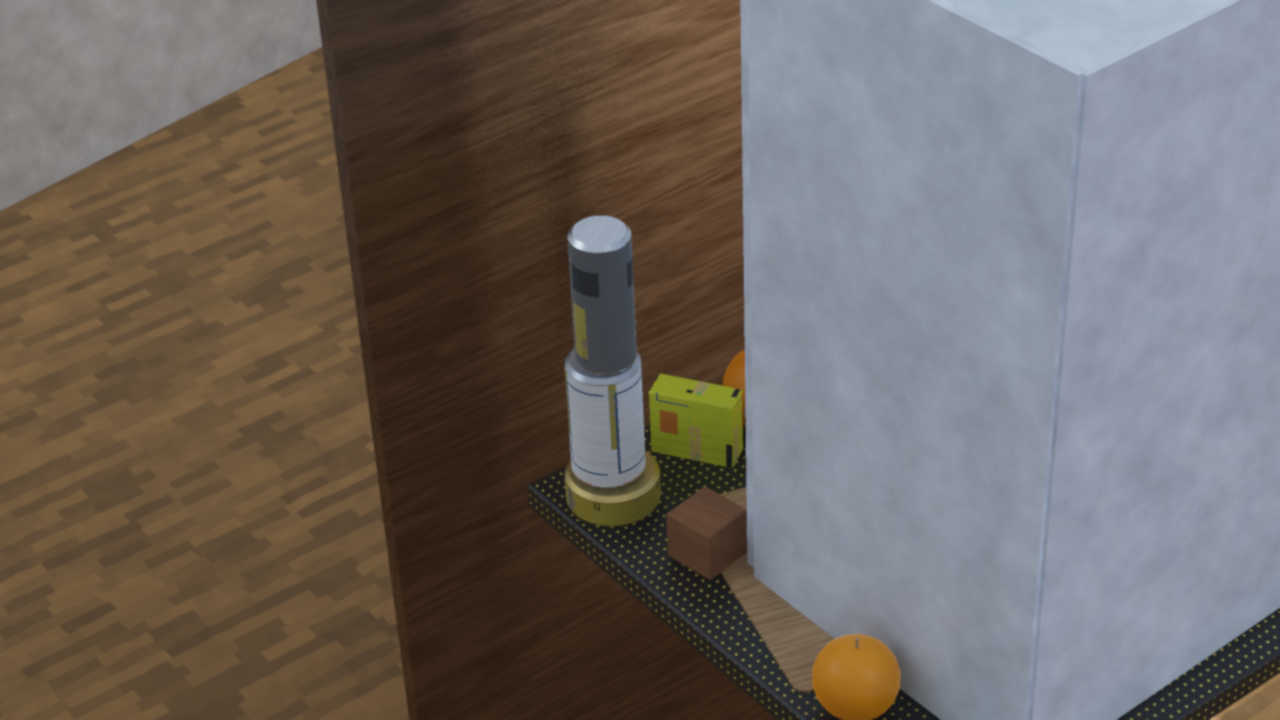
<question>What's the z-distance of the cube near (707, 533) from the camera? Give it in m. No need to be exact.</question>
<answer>approx. 2.1 m</answer>
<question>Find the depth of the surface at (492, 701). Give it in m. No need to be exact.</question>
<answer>approx. 2.7 m</answer>
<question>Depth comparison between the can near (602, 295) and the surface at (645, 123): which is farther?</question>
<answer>the surface at (645, 123)</answer>
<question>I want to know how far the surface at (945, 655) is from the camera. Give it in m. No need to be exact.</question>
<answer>approx. 1.9 m</answer>
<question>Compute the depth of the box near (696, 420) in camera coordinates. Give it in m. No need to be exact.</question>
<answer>approx. 2.2 m</answer>
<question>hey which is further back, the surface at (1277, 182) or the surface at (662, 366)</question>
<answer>the surface at (662, 366)</answer>
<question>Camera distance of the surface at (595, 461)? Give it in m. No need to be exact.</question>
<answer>approx. 2.1 m</answer>
